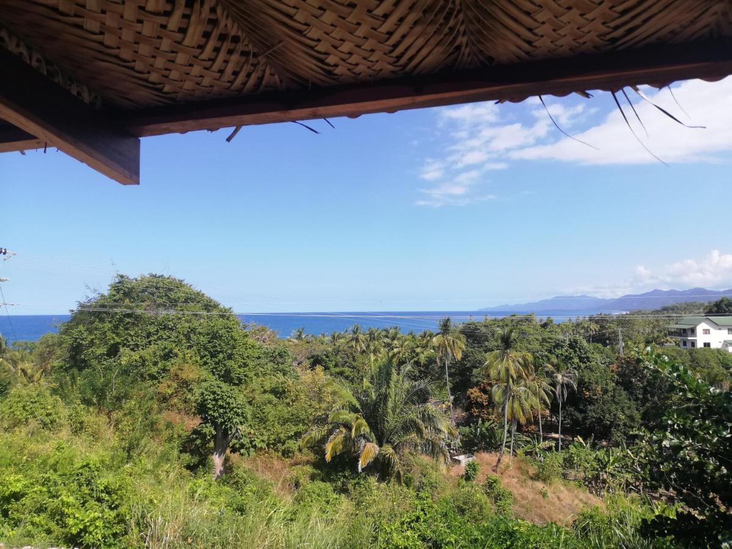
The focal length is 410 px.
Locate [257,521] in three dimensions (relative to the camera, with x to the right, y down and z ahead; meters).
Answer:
(-0.59, 1.35, 2.22)

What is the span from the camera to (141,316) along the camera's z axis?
1883 centimetres

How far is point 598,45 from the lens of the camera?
634 millimetres

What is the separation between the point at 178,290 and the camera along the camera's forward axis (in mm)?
22031

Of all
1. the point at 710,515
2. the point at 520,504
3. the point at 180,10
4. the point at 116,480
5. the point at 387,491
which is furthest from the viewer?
the point at 520,504

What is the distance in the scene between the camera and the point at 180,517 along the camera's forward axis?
220cm

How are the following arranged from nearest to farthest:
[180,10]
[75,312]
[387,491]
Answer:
[180,10] < [387,491] < [75,312]

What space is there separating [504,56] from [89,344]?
21.3m

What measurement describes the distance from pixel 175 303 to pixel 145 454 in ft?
46.9

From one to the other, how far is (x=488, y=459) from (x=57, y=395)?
53.1 feet

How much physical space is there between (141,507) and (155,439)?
29.5 feet

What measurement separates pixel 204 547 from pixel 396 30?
2.26 metres

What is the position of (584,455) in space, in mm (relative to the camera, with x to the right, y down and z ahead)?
(8638, 7188, 16109)

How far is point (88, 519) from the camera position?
2984 mm

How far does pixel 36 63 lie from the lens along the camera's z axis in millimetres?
671

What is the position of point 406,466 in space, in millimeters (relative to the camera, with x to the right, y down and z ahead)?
(1099, 5200, 11023)

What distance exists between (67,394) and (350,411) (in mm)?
7001

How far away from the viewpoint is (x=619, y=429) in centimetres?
1823

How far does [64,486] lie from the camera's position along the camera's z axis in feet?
11.8

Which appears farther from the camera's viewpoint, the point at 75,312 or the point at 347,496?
the point at 75,312

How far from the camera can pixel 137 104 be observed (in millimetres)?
808

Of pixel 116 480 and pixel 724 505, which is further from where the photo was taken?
pixel 116 480

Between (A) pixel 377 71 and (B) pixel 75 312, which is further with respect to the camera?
(B) pixel 75 312
